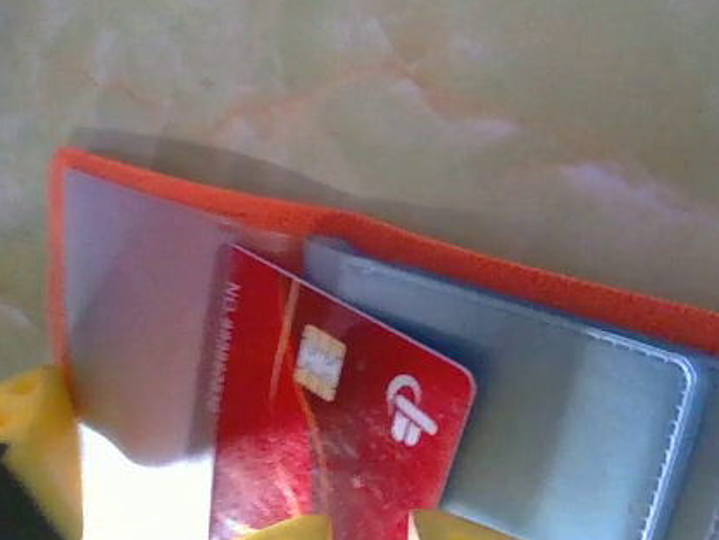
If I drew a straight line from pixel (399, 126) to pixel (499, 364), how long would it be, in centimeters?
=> About 4.1 cm.
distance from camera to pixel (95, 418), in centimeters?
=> About 16.1 cm.
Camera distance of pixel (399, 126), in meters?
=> About 0.110 m.
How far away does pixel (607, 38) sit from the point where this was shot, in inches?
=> About 3.6 in.
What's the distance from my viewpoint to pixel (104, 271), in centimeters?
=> About 14.7 cm.
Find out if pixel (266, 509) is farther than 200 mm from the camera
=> No.
